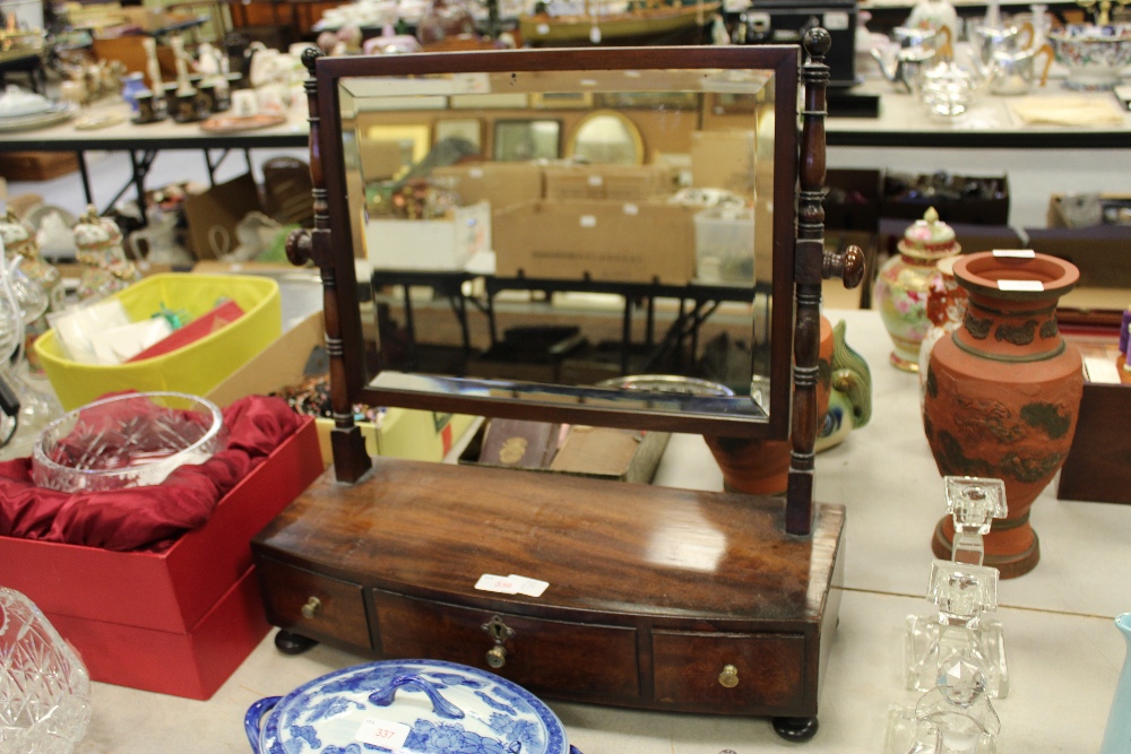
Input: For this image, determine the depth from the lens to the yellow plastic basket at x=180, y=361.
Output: It's about 185.0 centimetres away.
